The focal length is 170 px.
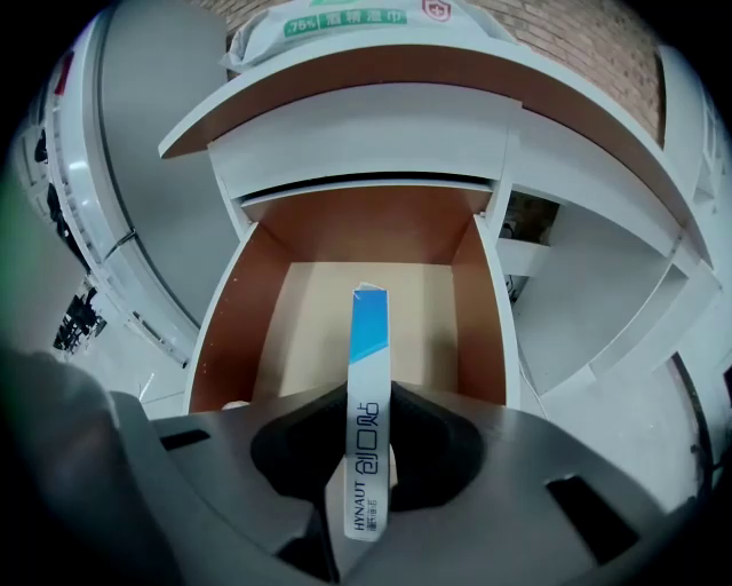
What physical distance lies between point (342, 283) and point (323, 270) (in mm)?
41

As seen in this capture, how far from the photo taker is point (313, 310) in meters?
0.23

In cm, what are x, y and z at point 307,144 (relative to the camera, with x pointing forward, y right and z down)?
(10.6, -4.9, -11.7)

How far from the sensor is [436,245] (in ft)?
0.70

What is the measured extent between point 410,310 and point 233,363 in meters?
0.23

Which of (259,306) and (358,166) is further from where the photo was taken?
(259,306)

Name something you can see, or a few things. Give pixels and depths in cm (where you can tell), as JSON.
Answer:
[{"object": "slim blue-and-white box", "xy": [368, 345]}, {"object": "open drawer", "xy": [310, 322], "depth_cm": 22.8}]

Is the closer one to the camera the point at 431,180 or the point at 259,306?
the point at 431,180

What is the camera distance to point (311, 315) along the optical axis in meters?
0.23

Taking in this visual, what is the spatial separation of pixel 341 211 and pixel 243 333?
18.8cm

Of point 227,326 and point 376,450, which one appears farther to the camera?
point 227,326

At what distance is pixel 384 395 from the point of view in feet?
0.28

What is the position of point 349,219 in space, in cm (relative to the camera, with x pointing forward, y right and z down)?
(18.8, -2.4, -8.6)

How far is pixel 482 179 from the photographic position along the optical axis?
130mm

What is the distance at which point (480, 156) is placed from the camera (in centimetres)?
10.1

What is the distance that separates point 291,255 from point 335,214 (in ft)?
0.40

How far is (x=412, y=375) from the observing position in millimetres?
187

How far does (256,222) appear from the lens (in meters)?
0.20
